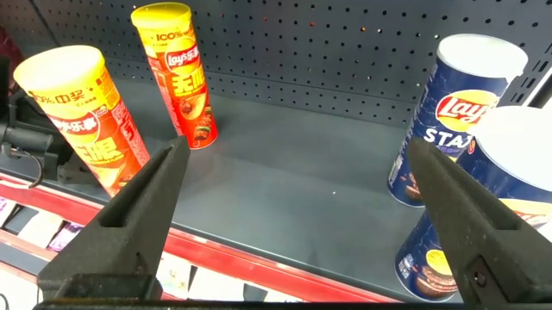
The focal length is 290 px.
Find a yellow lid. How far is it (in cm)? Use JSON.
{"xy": [164, 14], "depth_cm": 34.6}
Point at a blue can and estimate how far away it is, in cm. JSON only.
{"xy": [467, 86], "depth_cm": 25.7}
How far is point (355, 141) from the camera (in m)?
0.484
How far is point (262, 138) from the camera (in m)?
0.496
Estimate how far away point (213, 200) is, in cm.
40.8
